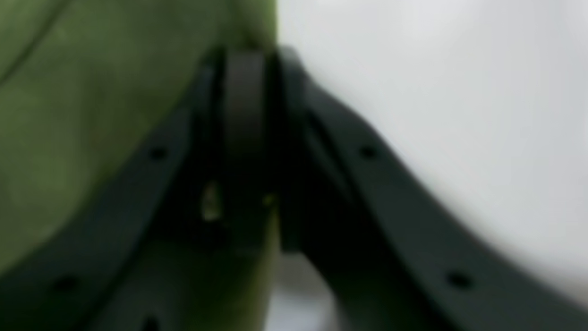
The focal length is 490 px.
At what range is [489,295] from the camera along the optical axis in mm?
59

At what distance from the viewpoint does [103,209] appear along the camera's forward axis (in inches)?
2.81

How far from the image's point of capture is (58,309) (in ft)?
0.180

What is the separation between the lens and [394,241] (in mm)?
67

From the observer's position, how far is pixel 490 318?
0.056 meters

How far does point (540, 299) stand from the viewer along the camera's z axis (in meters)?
0.059

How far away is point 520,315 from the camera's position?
0.057m

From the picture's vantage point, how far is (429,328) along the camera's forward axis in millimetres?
61
